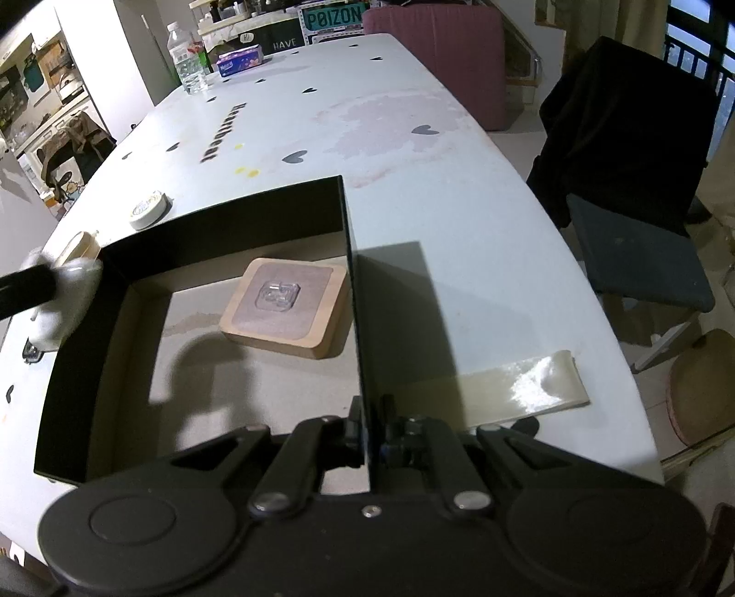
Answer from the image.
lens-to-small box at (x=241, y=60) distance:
648 mm.
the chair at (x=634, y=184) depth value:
646 mm.
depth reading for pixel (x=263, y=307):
203 mm.
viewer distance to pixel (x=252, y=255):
228 mm.
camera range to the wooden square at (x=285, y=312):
200 mm.
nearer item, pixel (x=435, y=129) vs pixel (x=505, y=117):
Pixel (x=435, y=129).
